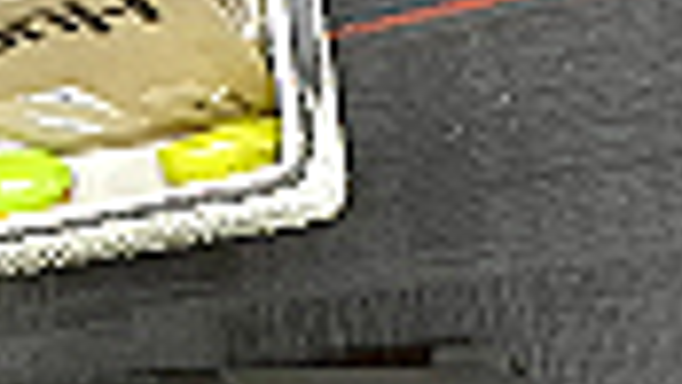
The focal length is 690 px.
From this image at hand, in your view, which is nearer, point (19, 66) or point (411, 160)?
point (19, 66)

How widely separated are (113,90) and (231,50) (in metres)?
0.105

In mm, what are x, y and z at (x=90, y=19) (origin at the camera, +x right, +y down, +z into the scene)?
(-154, -106, 413)

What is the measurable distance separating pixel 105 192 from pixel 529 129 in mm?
402

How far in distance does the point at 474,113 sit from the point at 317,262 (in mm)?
193

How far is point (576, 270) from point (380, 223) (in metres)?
0.168

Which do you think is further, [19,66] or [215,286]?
[215,286]

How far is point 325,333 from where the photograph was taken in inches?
24.89

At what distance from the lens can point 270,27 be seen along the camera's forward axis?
0.521 metres

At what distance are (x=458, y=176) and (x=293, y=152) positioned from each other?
0.207 m

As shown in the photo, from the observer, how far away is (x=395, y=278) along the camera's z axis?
63.3cm

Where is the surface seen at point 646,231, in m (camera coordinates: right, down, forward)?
(0.246, 0.035, 0.610)

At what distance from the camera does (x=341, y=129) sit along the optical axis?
0.667 m

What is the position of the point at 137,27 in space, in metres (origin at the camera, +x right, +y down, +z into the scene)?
(-0.130, -0.105, 0.433)

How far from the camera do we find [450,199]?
639 millimetres

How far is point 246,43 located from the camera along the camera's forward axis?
49.0 cm

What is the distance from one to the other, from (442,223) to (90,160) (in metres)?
0.355

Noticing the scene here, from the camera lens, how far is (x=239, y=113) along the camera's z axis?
2.047 feet

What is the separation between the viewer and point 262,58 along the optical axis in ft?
1.711

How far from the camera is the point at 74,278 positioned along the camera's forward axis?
2.232ft
